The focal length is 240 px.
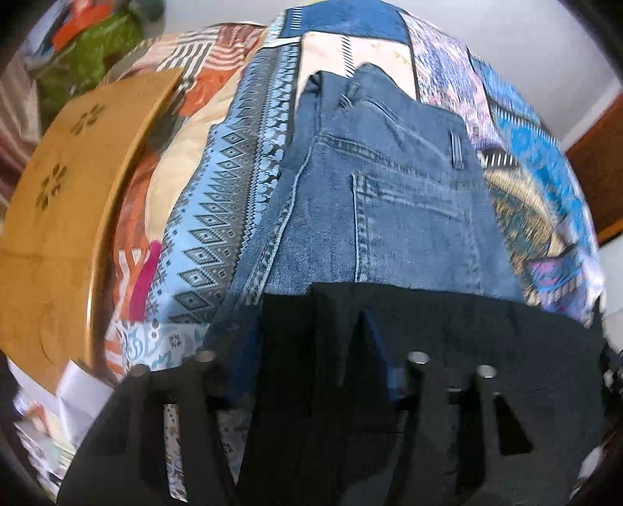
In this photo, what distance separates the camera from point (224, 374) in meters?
0.067

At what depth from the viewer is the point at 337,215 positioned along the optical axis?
0.166m

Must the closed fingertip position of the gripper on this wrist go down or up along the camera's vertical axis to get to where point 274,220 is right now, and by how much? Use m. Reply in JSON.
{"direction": "up", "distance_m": 0.055}

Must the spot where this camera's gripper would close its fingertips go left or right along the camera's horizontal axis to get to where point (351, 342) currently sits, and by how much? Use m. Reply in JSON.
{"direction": "right", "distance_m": 0.018}

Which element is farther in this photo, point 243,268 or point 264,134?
point 264,134

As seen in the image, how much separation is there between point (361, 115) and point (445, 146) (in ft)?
0.328

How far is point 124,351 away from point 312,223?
14.7cm

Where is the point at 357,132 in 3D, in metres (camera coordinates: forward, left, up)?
(0.188, -0.039, 0.103)

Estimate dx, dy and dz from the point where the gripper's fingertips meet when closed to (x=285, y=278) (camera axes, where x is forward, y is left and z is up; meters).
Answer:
(0.006, 0.015, 0.019)

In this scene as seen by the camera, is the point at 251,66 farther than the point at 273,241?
Yes

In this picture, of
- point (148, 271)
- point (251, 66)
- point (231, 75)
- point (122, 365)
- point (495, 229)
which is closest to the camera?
point (122, 365)

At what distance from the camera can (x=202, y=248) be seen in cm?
13.7

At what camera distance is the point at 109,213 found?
7.25 inches

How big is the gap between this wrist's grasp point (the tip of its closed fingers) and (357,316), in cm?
3.0

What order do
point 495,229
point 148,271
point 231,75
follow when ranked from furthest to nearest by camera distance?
point 231,75 → point 495,229 → point 148,271

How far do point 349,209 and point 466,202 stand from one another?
0.406ft

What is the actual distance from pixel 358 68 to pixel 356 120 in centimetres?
8.3

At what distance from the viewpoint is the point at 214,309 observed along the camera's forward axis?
0.431 feet

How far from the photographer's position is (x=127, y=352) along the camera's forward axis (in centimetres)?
9.8

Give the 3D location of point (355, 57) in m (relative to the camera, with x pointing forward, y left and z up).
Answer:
(0.241, -0.058, 0.263)

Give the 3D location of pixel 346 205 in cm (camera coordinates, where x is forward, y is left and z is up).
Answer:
(17.1, -2.5, 3.3)

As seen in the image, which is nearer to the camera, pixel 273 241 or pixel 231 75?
pixel 273 241

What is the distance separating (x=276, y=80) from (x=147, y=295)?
25.7 cm

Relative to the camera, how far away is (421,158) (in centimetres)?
20.0

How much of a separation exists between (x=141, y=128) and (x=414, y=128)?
0.327 m

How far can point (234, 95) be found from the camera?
238 millimetres

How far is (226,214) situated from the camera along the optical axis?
16.0 cm
